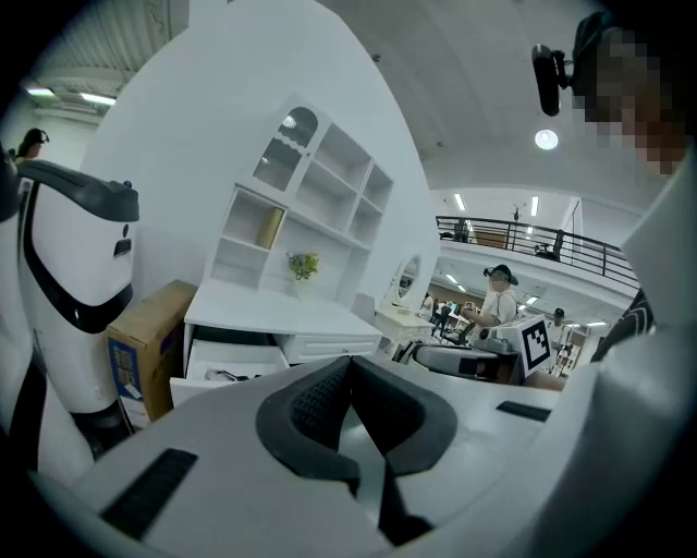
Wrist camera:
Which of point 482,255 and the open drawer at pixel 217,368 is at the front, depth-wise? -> The open drawer at pixel 217,368.
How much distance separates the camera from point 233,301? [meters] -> Roughly 0.646 meters.
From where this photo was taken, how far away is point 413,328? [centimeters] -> It's 175.9 centimeters away.
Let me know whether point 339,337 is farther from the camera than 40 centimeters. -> Yep
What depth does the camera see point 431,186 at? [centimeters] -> 511.3 centimeters or so.
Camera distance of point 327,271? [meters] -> Roughly 1.384 meters.
